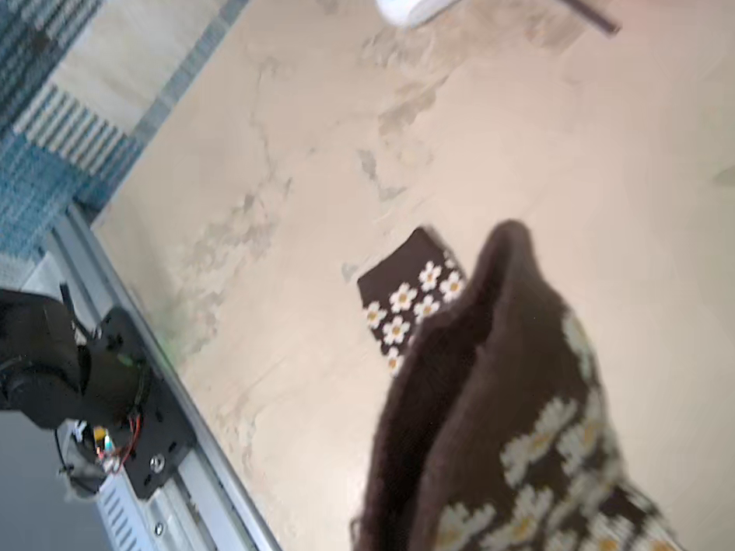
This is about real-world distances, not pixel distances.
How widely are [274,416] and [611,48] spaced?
14.71 inches

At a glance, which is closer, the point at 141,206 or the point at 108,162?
the point at 141,206

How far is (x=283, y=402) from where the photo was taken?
0.435 meters

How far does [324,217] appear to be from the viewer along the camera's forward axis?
1.561 ft

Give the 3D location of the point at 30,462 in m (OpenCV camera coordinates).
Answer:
(-0.362, 0.188, 0.583)

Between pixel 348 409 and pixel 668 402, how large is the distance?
8.52 inches

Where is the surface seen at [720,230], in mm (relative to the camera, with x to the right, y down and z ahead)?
(212, -25, 305)

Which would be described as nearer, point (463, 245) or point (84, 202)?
point (463, 245)

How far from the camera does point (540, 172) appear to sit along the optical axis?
379 mm

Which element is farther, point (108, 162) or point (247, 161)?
point (108, 162)

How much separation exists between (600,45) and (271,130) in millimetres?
326

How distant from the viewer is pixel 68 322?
18.24 inches

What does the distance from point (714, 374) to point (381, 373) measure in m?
0.214

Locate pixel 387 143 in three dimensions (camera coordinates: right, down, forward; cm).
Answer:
(1.9, -11.0, 46.5)

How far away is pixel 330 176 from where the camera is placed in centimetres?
48.9

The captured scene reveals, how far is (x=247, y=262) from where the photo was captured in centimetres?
51.2

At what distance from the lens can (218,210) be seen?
560 millimetres

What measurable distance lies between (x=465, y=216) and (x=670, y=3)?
203 mm

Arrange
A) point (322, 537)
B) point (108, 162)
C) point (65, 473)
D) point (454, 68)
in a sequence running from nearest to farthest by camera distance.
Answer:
point (322, 537) < point (454, 68) < point (65, 473) < point (108, 162)

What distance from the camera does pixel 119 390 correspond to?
1.611 feet

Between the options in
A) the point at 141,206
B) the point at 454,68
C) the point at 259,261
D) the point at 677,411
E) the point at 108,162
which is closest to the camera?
the point at 677,411

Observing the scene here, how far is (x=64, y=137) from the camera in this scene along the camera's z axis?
0.683m

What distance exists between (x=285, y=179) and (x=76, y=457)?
1.096 ft
